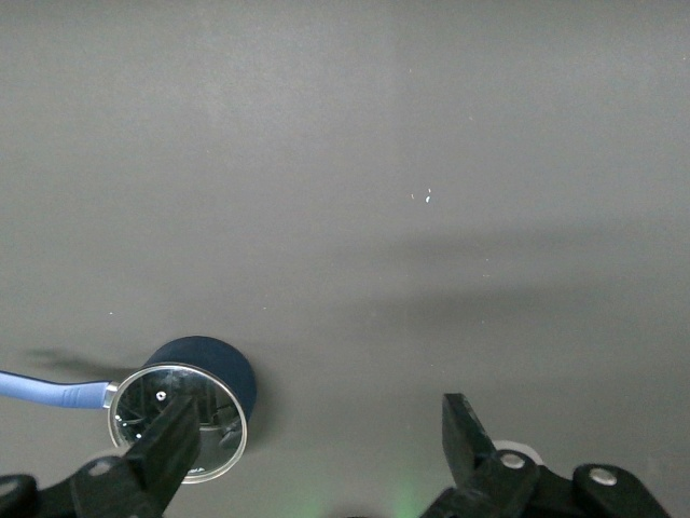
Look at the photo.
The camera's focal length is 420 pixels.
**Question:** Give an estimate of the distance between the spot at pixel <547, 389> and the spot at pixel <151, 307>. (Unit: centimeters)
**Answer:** The 3D distance between the spot at pixel <547, 389> and the spot at pixel <151, 307> comes to 55.9 cm.

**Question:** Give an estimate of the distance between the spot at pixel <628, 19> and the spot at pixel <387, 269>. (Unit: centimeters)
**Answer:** The 3D distance between the spot at pixel <628, 19> and the spot at pixel <387, 269> comes to 38.5 cm.

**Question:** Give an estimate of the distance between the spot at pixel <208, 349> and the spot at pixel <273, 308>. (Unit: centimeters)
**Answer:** The 3D distance between the spot at pixel <208, 349> and the spot at pixel <273, 308> comes to 9.9 cm.

